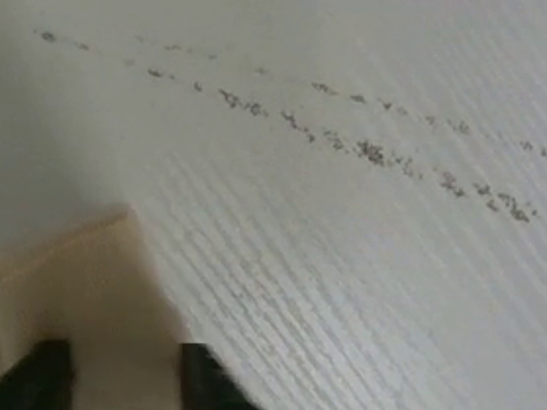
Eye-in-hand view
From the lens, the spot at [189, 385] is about 119 millimetres away.
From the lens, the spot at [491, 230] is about 168 millimetres away.
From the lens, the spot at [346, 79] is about 155 millimetres away.
